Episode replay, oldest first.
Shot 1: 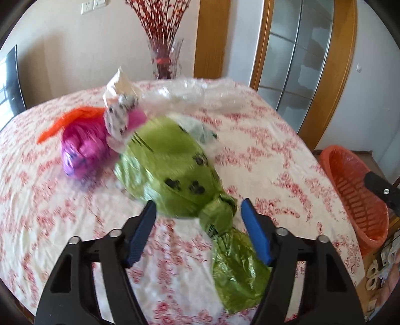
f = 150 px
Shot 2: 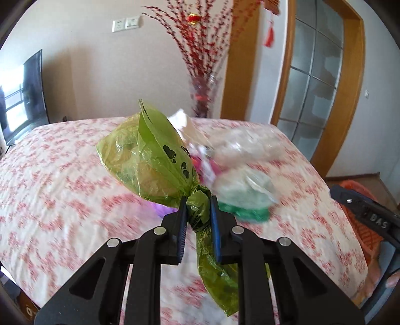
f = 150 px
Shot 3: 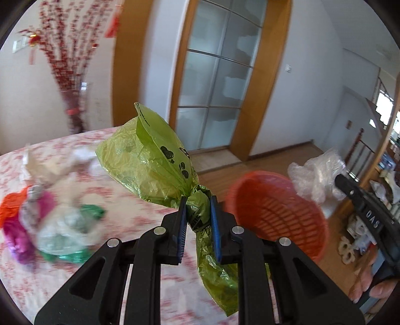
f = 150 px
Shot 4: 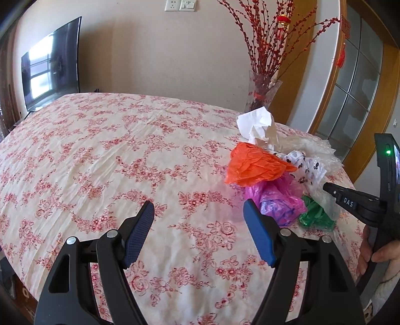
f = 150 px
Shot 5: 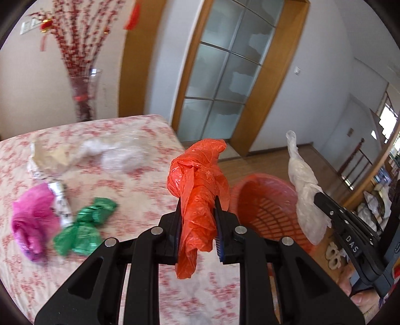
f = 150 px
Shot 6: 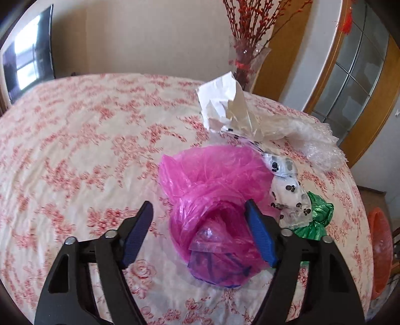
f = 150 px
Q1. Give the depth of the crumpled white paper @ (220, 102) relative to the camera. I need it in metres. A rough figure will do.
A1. 0.18

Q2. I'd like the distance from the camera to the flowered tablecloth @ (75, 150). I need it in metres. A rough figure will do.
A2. 0.16

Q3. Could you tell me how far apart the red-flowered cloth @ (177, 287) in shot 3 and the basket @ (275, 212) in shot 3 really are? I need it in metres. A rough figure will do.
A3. 0.40

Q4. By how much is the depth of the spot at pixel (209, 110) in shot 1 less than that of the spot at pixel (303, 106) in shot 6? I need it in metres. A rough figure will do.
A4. 0.46

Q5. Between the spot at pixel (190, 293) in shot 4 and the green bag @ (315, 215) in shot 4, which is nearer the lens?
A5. spot at pixel (190, 293) in shot 4

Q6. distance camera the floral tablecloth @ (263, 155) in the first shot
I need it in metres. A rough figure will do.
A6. 0.21

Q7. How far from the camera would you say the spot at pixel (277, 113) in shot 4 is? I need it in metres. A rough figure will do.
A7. 0.83

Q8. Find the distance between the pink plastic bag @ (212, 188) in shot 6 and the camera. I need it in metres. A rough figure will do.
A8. 0.11

